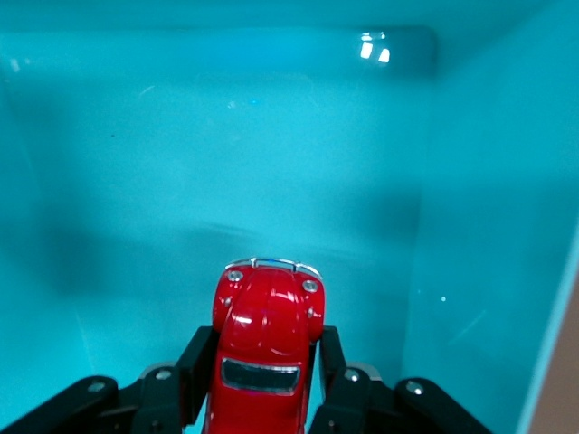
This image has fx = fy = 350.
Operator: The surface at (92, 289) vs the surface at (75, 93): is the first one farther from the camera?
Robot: yes
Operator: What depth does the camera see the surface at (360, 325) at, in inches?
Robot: I'd estimate 9.7 in.
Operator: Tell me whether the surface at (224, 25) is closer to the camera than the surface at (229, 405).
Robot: no
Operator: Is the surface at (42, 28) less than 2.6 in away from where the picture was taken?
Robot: no
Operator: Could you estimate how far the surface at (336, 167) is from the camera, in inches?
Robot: Its depth is about 8.0 in.
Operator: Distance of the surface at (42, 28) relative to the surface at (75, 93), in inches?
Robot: About 1.2 in.
